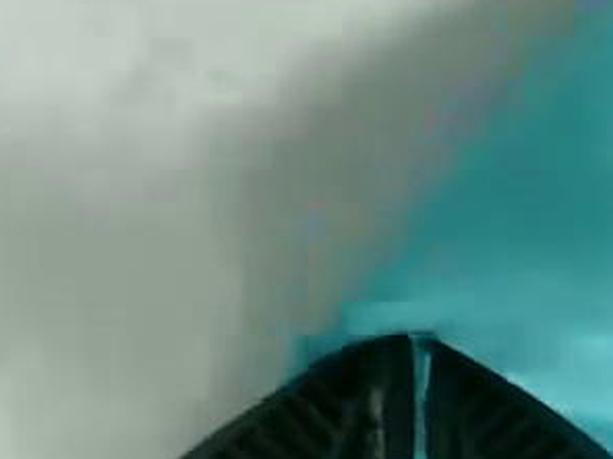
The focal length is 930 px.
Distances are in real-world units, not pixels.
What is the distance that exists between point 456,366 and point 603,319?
0.100ft

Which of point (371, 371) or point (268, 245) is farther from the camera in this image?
point (268, 245)

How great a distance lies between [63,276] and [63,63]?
0.034 m

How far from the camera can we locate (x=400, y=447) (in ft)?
0.422

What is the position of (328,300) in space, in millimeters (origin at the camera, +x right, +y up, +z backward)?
(4, -12, -156)

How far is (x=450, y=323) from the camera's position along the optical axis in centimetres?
14.5

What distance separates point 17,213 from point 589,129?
0.298 ft

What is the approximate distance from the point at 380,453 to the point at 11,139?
0.076m

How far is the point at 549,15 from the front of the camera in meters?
0.139

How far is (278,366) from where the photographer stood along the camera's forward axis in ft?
0.524

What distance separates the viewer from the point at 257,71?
0.481ft

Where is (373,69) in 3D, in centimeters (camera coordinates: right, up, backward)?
(1.0, 2.5, -14.5)

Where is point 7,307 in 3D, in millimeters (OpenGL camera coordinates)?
(-48, -13, -162)

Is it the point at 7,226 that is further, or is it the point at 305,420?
the point at 7,226

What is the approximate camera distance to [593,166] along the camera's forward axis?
13.9 centimetres

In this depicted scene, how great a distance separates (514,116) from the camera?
14.1 centimetres

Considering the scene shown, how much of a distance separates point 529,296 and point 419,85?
0.122ft

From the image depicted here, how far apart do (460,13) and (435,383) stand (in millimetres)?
56

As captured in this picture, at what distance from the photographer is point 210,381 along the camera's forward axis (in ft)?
0.531

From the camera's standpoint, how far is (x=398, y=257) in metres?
0.148
